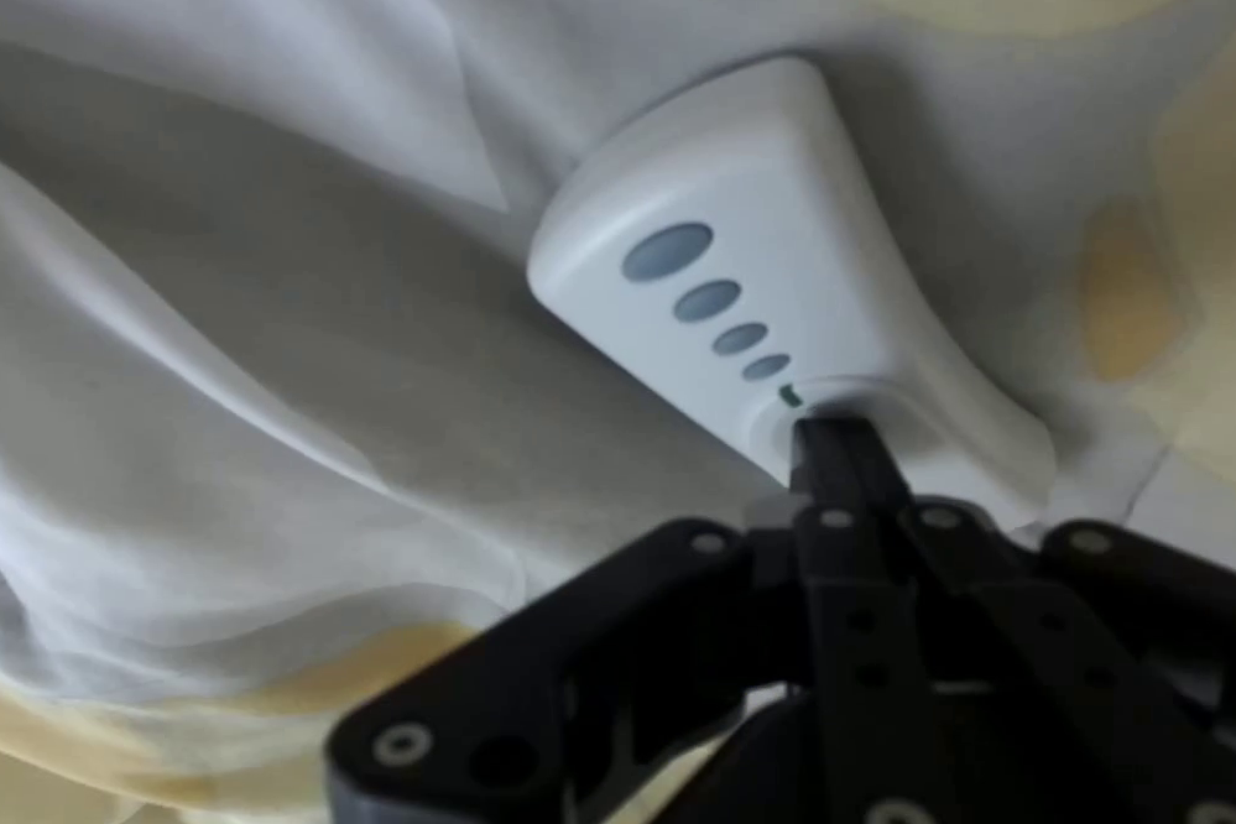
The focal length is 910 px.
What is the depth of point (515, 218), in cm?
17.2
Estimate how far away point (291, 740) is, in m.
0.240
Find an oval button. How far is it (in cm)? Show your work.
Position in the image: (707, 300)
Edge pixels: (676, 316), (738, 285)
Apparent span = sqrt((738 - 676)**2 + (316 - 285)**2) = 69 px
True span ~ 1.2 cm
Distance = focal length * true span / apparent span = 910 * 1.2 / 69 = 15.8 cm
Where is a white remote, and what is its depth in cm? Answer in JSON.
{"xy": [819, 291], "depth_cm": 15.3}
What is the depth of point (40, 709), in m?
0.208
